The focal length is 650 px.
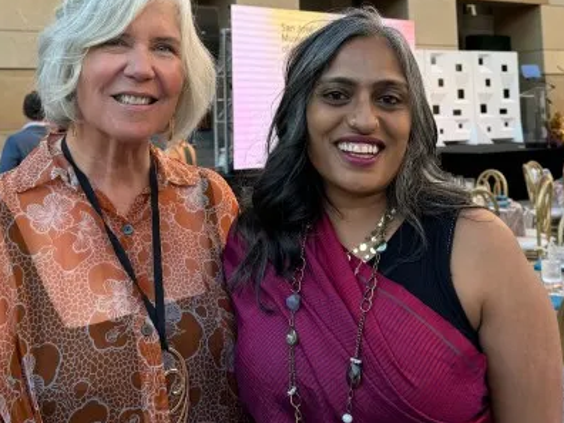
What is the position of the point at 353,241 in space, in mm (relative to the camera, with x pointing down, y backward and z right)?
(59, -1322, 141)

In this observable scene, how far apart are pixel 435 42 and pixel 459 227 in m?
14.5

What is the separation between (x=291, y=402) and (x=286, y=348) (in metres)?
0.10

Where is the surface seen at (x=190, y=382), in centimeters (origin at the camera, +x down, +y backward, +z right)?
(33, -128, -18)

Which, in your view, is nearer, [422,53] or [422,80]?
[422,80]

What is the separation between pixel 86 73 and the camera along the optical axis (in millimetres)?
1213

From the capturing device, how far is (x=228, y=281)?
1363mm

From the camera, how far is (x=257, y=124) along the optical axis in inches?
319

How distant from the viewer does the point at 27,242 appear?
1182 mm

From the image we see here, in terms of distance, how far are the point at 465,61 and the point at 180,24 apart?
14172 mm

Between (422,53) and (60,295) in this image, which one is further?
(422,53)

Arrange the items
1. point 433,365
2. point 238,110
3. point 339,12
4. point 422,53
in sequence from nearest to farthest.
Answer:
point 433,365 < point 339,12 < point 238,110 < point 422,53

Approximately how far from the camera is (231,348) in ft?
4.41

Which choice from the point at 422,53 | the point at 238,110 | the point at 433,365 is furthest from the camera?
the point at 422,53

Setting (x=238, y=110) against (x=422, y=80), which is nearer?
(x=422, y=80)

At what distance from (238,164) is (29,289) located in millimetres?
6951

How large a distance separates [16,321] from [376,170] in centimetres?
73

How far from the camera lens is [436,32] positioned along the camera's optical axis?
15.0 m

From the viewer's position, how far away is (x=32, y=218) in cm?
120

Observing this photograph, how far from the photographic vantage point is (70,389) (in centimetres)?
116

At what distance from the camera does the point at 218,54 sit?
909cm

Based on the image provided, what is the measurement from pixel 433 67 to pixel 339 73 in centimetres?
1358

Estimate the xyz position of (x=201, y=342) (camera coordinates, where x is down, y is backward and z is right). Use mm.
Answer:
(261, -1304, -161)
